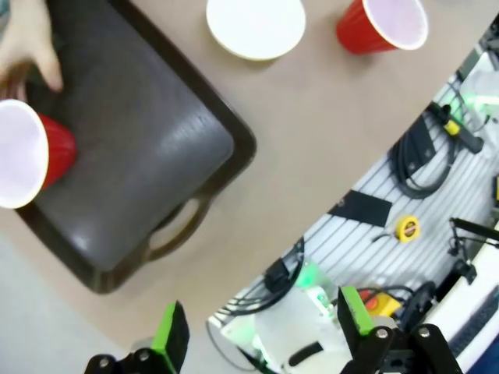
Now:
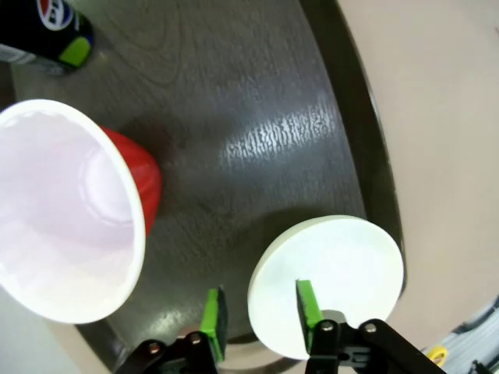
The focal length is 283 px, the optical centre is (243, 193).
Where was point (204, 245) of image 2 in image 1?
[101, 165]
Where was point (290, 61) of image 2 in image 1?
[109, 40]
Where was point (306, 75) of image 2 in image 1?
[121, 42]
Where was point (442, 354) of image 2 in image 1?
[413, 223]
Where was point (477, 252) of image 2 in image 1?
[337, 98]
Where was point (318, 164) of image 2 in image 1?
[146, 86]
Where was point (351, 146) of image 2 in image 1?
[165, 66]
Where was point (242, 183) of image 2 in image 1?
[106, 117]
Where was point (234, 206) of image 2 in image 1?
[107, 133]
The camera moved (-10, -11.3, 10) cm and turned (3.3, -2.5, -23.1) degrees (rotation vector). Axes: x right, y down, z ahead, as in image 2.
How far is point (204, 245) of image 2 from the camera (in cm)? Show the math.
Match in image 1: (101, 165)
Lens distortion: too large to triangulate
Estimated depth ≈ 20.7 cm
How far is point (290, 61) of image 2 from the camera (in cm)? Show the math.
Match in image 1: (109, 40)
Lens distortion: too large to triangulate
Estimated depth ≈ 18.8 cm
